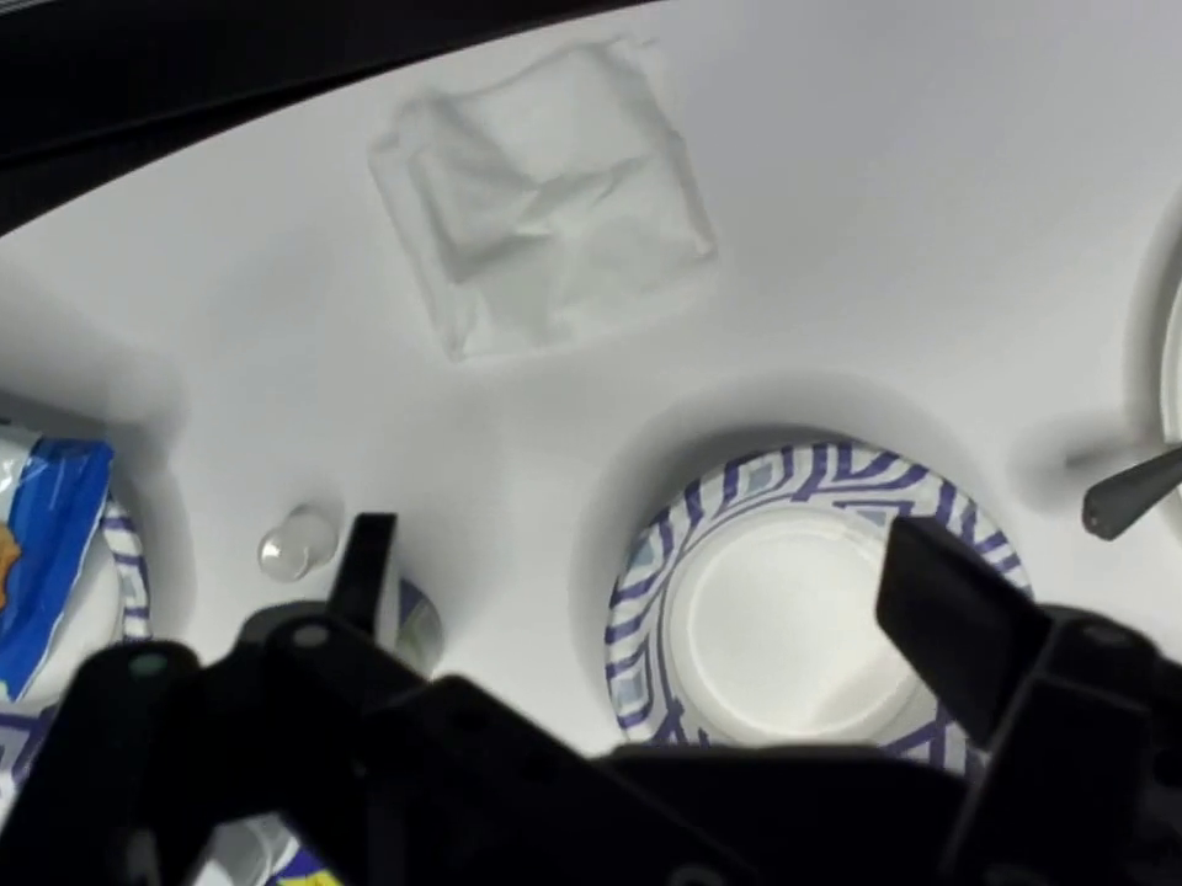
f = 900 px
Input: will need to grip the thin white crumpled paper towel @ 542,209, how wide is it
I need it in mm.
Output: 116 millimetres
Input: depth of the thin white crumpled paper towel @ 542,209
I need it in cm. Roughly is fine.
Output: 36 centimetres
